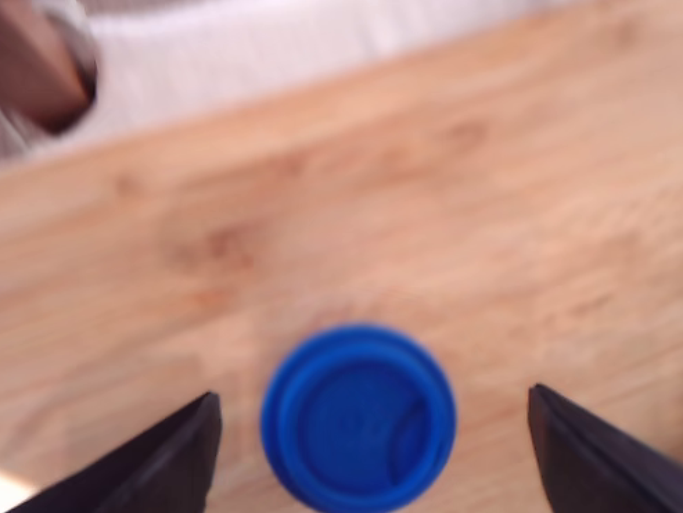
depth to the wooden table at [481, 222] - 0.158 m
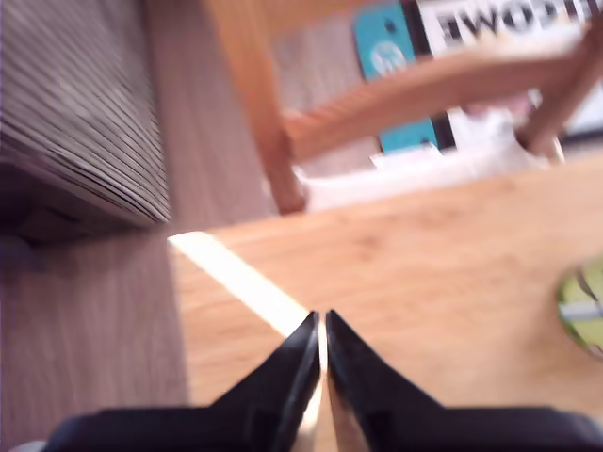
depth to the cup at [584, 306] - 0.294 m
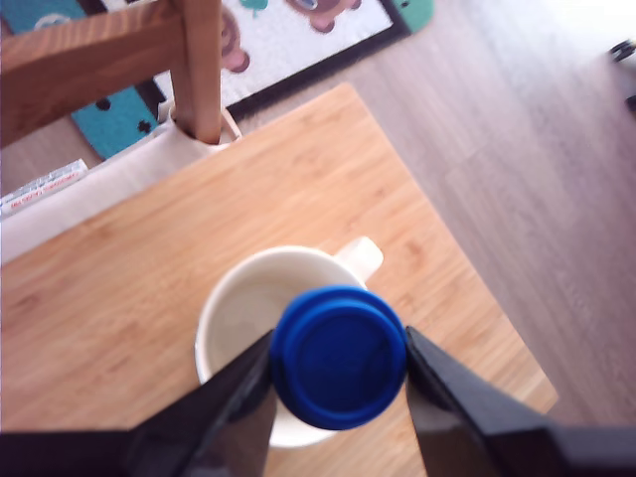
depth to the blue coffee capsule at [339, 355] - 0.113 m
